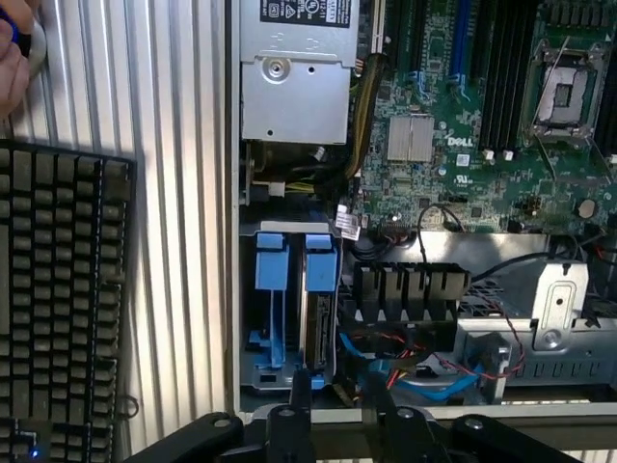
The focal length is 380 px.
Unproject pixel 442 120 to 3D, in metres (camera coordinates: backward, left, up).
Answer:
(-0.369, -0.131, 0.113)

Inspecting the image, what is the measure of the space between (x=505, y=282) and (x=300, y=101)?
0.28 m

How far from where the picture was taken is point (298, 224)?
0.805 ft

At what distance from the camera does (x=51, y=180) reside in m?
0.34

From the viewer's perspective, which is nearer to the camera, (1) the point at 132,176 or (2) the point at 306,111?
(2) the point at 306,111

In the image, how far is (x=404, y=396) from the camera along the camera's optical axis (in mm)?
284

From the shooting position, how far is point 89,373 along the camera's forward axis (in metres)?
0.39

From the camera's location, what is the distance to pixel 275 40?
21.0 cm

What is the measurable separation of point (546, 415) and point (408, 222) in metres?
0.20

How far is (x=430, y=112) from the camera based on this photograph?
0.37m

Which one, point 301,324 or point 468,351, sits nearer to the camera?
point 301,324

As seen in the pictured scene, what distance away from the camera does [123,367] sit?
0.41 meters

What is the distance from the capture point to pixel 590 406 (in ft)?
0.93

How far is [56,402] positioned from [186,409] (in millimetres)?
135

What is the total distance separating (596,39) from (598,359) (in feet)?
1.01

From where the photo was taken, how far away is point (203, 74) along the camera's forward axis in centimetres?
36.7

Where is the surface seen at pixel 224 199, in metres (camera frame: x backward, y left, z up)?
(-0.396, 0.088, 0.038)

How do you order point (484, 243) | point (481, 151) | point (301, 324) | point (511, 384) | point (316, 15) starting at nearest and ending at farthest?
1. point (316, 15)
2. point (301, 324)
3. point (511, 384)
4. point (481, 151)
5. point (484, 243)

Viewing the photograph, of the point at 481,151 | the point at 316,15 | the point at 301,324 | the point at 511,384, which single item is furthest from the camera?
the point at 481,151

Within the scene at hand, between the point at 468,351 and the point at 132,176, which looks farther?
the point at 132,176

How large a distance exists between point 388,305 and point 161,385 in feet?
0.95

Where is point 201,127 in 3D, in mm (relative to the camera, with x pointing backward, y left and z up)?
(-378, 107, 108)

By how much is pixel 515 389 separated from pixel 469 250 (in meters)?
0.15
